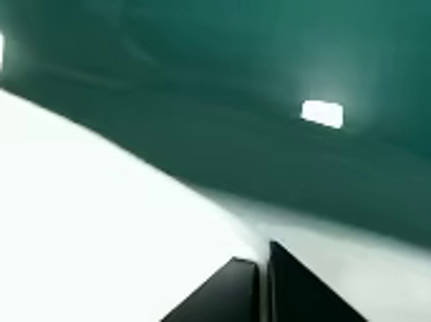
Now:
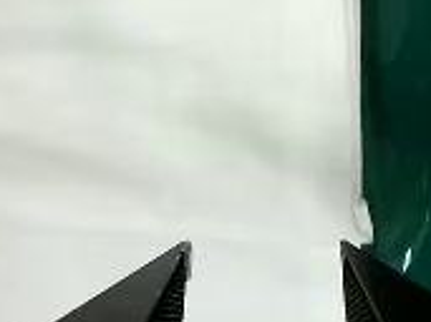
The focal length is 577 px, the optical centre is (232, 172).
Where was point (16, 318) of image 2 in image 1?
out of view
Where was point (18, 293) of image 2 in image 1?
out of view
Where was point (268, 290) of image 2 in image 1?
out of view
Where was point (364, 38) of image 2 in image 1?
out of view
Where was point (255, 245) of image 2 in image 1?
out of view
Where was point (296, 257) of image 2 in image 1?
out of view
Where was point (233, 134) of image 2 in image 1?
out of view
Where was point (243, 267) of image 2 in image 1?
out of view
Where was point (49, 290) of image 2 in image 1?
out of view
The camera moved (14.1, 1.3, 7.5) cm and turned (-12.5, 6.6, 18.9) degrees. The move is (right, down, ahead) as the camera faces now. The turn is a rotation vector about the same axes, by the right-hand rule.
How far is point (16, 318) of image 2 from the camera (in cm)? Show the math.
In image 1: out of view, so can't triangulate
Depth ~ 28.9 cm
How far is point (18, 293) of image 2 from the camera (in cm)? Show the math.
In image 1: out of view, so can't triangulate
Depth ~ 28.1 cm
